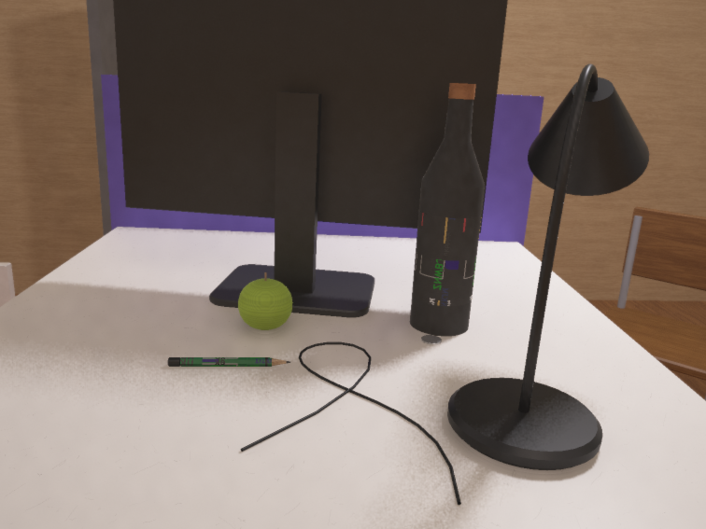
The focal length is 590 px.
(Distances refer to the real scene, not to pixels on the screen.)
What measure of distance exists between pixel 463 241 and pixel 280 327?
0.25m

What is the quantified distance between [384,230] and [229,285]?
17.26 inches

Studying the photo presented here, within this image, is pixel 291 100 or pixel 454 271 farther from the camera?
pixel 291 100

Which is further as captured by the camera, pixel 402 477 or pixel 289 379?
pixel 289 379

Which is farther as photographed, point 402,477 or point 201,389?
point 201,389

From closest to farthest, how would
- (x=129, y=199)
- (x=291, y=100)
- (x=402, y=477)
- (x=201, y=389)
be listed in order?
(x=402, y=477), (x=201, y=389), (x=291, y=100), (x=129, y=199)

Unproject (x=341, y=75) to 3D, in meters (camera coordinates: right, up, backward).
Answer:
(-0.015, 0.246, -0.771)

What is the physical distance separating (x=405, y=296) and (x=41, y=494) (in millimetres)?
551

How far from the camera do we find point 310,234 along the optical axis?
2.656 feet

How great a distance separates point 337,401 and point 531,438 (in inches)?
7.16

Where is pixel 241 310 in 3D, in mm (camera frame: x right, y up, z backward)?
(-133, -55, -709)

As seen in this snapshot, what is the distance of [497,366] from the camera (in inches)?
26.26

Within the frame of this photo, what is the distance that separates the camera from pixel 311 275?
32.54 inches

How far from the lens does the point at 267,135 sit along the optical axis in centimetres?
80.4

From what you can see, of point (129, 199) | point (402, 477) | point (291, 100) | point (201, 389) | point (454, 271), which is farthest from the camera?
point (129, 199)

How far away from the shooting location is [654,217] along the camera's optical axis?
2.16 meters

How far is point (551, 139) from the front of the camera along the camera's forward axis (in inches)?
25.40

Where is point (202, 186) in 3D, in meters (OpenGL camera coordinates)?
(-0.212, 0.110, -0.833)

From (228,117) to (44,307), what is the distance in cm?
34.5

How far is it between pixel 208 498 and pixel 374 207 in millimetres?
477

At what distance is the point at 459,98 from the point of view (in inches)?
26.72

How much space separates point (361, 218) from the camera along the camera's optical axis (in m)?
0.82

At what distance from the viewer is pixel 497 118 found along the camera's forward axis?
114.4 cm
